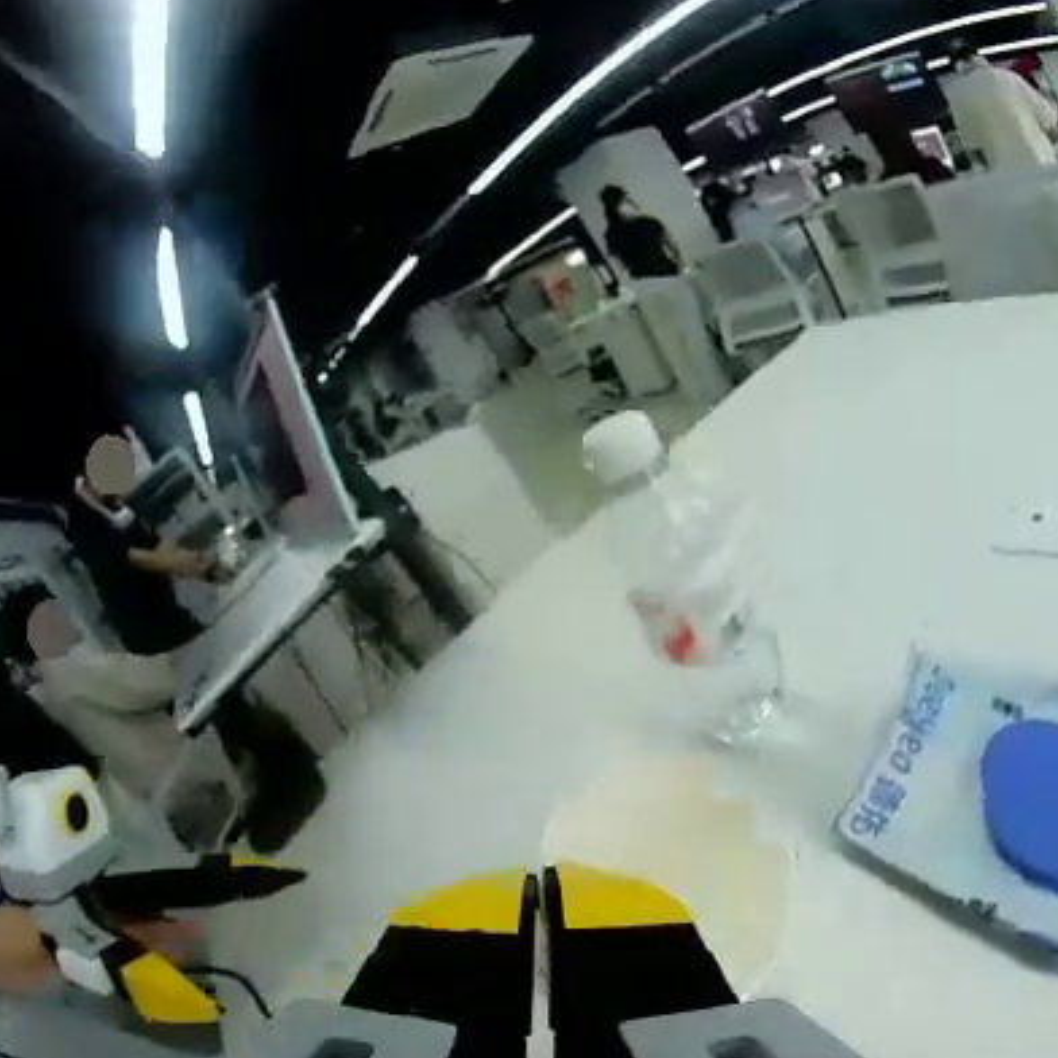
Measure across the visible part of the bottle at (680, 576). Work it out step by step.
Real size ≈ 5.1 cm
Opposite edges: (629, 593), (737, 559)
Size in pixels = √((737 - 629)² + (593 - 559)²) = 113 px
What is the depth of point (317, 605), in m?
0.481
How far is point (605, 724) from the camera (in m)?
0.358
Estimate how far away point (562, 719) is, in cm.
38.8
